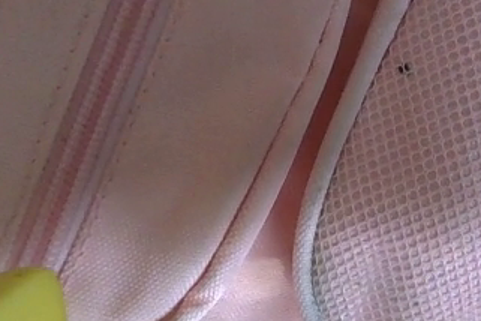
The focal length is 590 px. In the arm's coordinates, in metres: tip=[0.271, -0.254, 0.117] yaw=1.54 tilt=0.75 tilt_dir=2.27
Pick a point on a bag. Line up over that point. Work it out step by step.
Bag: pixel (328, 41)
Where the gripper would land: (243, 252)
Offset right in the image ≈ 0.015 m
Offset up in the image ≈ 0.042 m
Image right, in the arm's axes = (cos(yaw), sin(yaw)) = (cos(1.54), sin(1.54)) = (0.031, 1.000)
Image up, in the arm's axes = (-sin(yaw), cos(yaw)) = (-1.000, 0.031)
Move = offset right * image right + offset up * image up = 0.015 * (0.031, 1.000) + 0.042 * (-1.000, 0.031) = (-0.042, 0.016) m
Target = tip + move = (0.271, -0.254) + (-0.042, 0.016) = (0.229, -0.238) m
Distance to move = sqrt((-0.042)^2 + 0.016^2) = 0.045 m
Lined up before the move (within 0.02 m)? 0.045 >= 0.02, so no
